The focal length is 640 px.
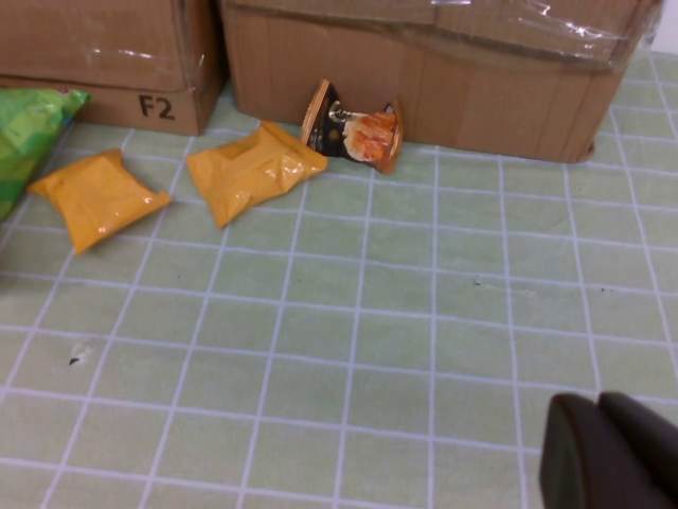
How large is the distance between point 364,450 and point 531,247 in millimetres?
191

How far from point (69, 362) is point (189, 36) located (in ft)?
0.760

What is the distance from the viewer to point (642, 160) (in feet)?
1.669

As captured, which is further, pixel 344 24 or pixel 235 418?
pixel 344 24

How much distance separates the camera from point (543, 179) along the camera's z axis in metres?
0.490

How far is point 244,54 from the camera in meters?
0.476

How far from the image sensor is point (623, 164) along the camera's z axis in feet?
1.656

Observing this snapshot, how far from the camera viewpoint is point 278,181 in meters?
0.456

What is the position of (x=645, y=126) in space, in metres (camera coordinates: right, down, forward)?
(0.255, -0.117, 0.536)

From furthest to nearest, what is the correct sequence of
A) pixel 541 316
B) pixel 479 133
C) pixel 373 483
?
pixel 479 133 > pixel 541 316 > pixel 373 483

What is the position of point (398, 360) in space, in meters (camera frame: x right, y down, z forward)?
(0.037, 0.055, 0.383)

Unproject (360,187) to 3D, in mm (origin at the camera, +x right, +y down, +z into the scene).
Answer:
(18, -60, 477)

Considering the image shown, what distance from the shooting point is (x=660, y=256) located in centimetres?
44.6

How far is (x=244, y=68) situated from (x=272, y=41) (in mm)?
37

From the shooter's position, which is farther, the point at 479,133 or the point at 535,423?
the point at 479,133

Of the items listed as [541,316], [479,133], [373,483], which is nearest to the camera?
[373,483]

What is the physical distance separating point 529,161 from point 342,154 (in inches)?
5.74

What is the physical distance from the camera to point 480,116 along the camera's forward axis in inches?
18.90

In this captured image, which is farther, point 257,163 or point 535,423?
point 257,163

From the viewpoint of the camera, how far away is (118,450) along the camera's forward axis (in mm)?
343

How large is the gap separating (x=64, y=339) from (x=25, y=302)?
40 millimetres

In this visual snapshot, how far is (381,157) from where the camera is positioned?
1.576 ft

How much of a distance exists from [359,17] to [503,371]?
0.245 m
